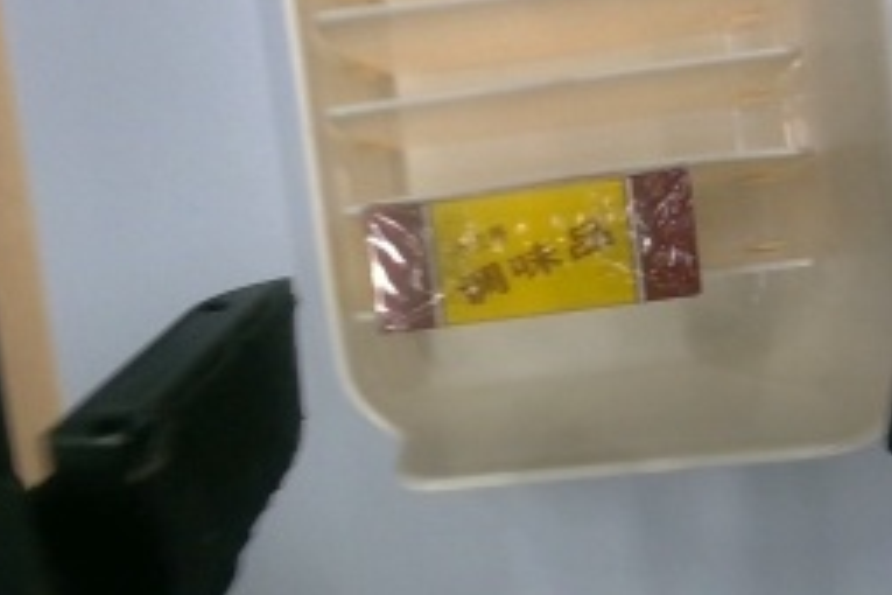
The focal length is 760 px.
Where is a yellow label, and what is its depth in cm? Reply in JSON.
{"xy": [533, 246], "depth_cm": 13.4}
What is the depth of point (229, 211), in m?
0.263
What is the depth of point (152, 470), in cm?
6.4
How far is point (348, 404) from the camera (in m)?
0.267
